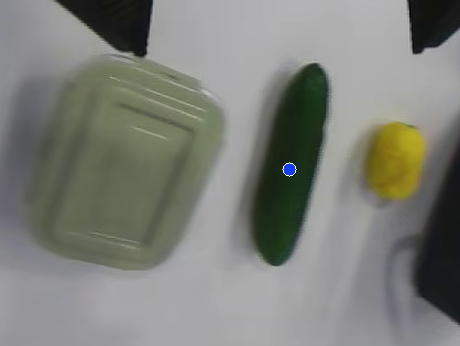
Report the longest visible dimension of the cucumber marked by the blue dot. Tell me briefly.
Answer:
Roughly 16.8 centimetres.
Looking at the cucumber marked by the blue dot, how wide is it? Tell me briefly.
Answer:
I'd estimate 4.5 centimetres.
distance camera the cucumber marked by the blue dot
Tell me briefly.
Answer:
Depth: 41.9 centimetres.
